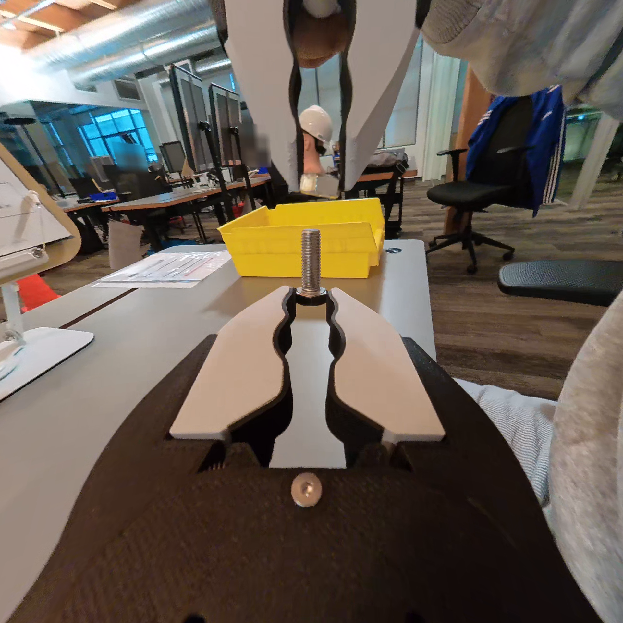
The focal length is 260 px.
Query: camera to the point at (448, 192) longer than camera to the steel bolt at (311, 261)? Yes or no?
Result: Yes.
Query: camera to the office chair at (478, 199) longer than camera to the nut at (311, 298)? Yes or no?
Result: Yes.
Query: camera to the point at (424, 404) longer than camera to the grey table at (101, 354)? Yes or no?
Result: No.
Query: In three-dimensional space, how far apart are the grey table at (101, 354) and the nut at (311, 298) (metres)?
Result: Approximately 0.385m.
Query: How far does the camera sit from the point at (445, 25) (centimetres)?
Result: Approximately 18.2cm.
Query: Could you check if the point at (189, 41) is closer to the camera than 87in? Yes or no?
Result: No.
